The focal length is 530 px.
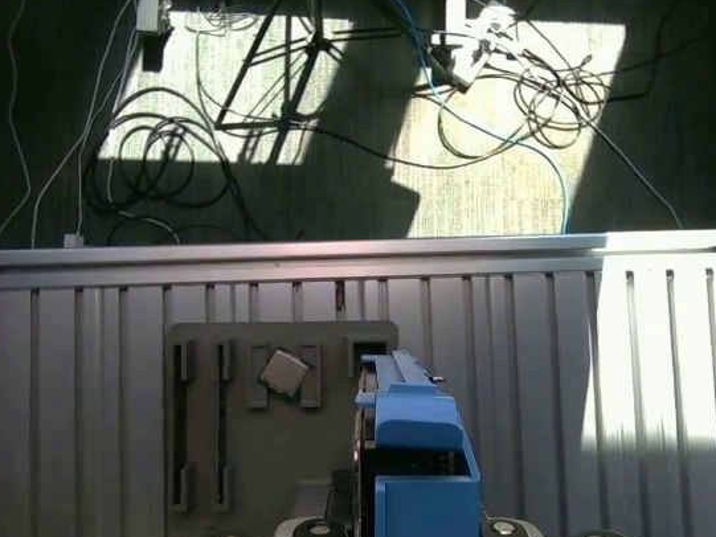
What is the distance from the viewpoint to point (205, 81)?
1.38 meters

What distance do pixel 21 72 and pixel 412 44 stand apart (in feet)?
3.34

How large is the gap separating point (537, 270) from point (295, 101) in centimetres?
104.2

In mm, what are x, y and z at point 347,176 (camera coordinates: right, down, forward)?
(-27, -237, 1366)

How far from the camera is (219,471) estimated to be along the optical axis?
1.462ft

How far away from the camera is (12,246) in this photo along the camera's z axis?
4.353ft

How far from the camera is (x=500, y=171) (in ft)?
4.54

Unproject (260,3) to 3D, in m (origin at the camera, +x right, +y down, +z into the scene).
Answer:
(-0.258, -0.700, 1.404)

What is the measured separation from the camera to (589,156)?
1.39 meters

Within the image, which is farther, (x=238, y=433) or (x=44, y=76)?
(x=44, y=76)

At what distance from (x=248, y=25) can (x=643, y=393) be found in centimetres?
131.1

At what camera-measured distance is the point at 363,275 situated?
0.49m

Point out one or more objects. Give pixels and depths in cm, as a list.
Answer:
- ribbed metal table [661, 400]: 48.6 cm
- floor [342, 98]: 138.5 cm
- chip [286, 372]: 45.9 cm
- grey fixture plate [232, 427]: 46.2 cm

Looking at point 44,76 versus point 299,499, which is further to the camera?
point 44,76

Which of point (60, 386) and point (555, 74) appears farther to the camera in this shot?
point (555, 74)

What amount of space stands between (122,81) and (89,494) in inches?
47.37

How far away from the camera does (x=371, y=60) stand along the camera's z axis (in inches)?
54.97

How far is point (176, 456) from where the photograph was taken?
1.473 ft
